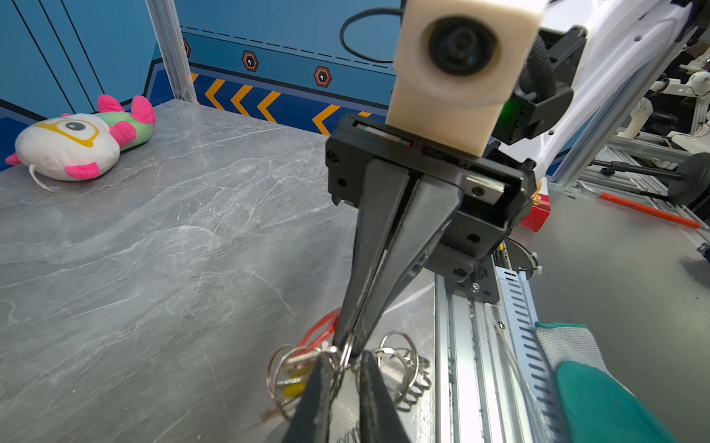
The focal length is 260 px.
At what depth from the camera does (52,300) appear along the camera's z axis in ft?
0.893

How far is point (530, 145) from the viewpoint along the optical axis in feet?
0.995

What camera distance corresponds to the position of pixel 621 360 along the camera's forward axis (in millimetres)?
329

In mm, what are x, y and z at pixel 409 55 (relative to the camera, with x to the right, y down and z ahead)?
(16, -47, 78)

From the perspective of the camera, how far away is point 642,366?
0.328 metres

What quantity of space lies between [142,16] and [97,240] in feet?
1.856

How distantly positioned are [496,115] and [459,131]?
0.055ft

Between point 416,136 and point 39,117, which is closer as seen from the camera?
point 416,136

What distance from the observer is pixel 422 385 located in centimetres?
27.3

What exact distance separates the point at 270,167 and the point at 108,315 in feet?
1.065

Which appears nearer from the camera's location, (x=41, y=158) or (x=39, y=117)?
(x=41, y=158)

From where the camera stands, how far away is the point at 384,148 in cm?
12.8

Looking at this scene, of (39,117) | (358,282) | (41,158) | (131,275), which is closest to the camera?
(358,282)

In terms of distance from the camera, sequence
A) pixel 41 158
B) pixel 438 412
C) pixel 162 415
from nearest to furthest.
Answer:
pixel 162 415 < pixel 438 412 < pixel 41 158

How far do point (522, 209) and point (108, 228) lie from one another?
0.480m

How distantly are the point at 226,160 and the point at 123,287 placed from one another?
28.3 cm

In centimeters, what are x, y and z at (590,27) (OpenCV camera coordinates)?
(19.1, -14.8, 21.5)

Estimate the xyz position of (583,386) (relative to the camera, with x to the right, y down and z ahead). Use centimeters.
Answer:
(23.9, 16.1, 28.2)

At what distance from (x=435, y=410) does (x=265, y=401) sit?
166mm

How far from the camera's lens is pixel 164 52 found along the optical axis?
2.136ft

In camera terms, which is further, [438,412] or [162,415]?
[438,412]

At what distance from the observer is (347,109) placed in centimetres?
66.3

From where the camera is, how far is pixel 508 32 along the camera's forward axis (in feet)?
0.214
